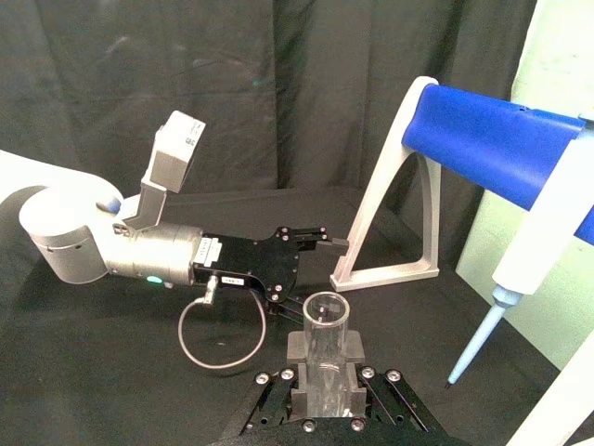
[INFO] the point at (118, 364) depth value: 37.6 cm.
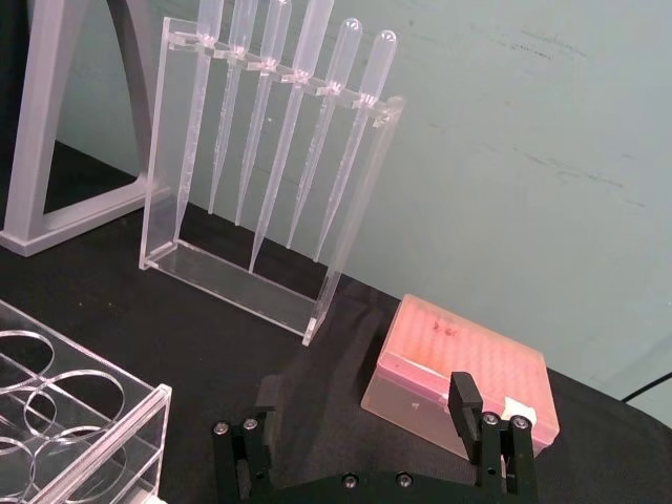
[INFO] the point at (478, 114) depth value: 59.9 cm.
